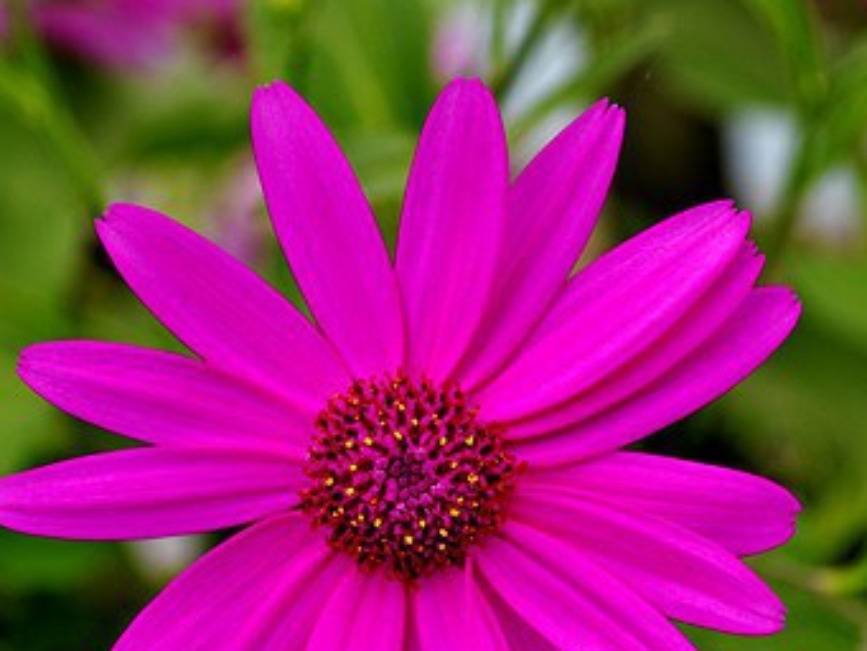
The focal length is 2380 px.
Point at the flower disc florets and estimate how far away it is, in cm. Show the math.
Position in the image: (405, 474)
Edges: (314, 438), (504, 514)
Span in pixels = sqrt((504 - 314)**2 + (514 - 438)**2) = 205 px
Real span ~ 1.4 cm
Depth = focal length * real span / span in pixels = 2380 * 1.4 / 205 = 16.3 cm
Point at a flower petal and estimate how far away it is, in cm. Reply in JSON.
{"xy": [143, 494], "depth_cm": 15.1}
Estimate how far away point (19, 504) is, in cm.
14.7
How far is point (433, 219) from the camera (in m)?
0.149
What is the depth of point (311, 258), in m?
0.151
